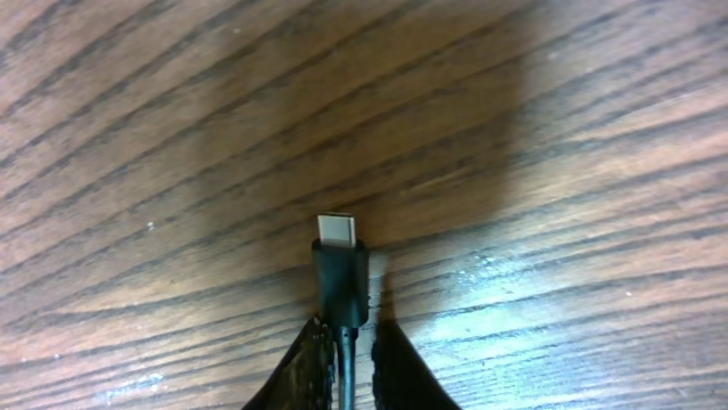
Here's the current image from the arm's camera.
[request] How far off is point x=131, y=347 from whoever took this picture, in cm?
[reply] 10.6 cm
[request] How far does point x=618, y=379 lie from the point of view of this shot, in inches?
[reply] 3.8 in
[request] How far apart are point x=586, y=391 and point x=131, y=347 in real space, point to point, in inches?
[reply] 5.0 in
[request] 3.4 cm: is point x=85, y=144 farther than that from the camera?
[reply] Yep
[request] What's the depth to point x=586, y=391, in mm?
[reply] 99 mm
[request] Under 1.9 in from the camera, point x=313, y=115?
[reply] Nope
